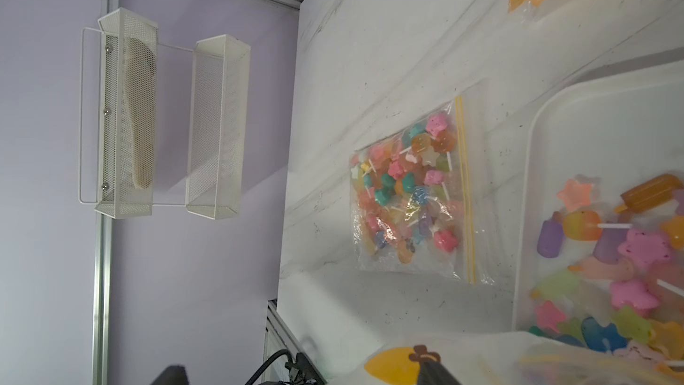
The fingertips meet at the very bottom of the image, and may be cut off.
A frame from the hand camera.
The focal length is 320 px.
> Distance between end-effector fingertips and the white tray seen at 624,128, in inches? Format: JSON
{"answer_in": 10.7}
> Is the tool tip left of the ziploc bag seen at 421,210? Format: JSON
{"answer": true}
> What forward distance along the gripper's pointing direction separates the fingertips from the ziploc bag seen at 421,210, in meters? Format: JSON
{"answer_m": 0.263}
